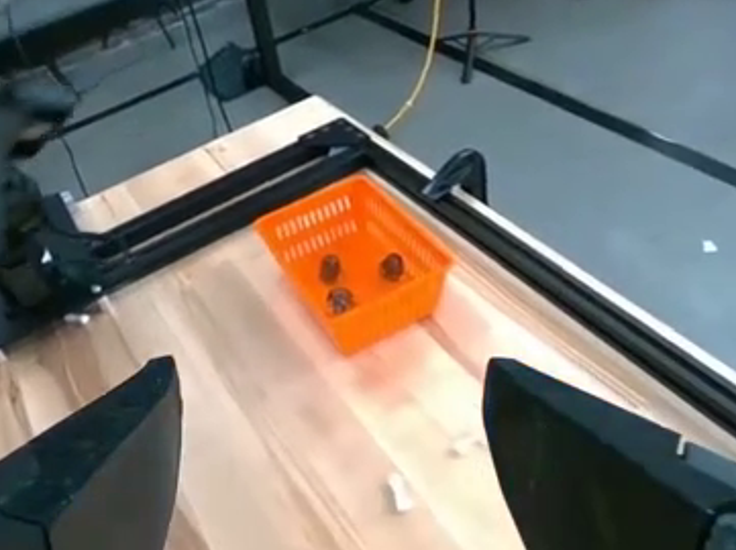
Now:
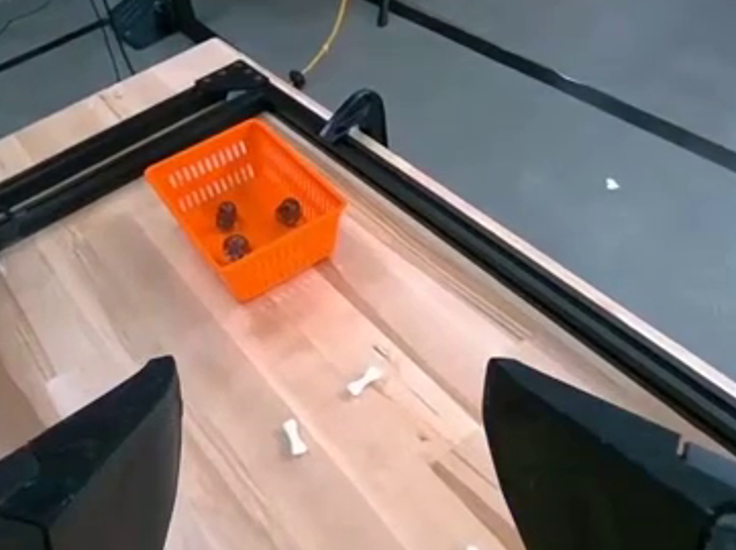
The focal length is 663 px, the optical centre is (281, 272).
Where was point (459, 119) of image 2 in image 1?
[545, 176]
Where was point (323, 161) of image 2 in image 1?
[426, 219]
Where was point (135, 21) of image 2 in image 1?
[223, 75]
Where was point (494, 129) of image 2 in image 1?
[582, 187]
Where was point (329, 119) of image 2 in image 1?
[432, 177]
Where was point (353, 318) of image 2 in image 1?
[459, 377]
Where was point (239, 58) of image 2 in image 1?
[340, 115]
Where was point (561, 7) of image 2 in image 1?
[653, 65]
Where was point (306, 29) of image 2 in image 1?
[390, 85]
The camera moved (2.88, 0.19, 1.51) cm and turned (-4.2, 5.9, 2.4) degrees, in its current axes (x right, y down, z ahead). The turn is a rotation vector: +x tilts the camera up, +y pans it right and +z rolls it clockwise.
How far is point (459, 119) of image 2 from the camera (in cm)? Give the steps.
Same point in image 1: (545, 176)
Lens distortion: small
Corrected for the turn = (545, 176) rotated by (4.2, -5.9, -2.4) degrees = (467, 121)
Disparity in x = 467 - 459 = 8 px, too small to triangulate
Estimated depth ≈ 201.7 cm
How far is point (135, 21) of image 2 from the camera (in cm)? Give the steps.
Same point in image 1: (223, 75)
Lens distortion: small
Corrected for the turn = (223, 75) rotated by (4.2, -5.9, -2.4) degrees = (141, 21)
Disparity in x = 141 - 135 = 6 px, too small to triangulate
Estimated depth ≈ 266.2 cm
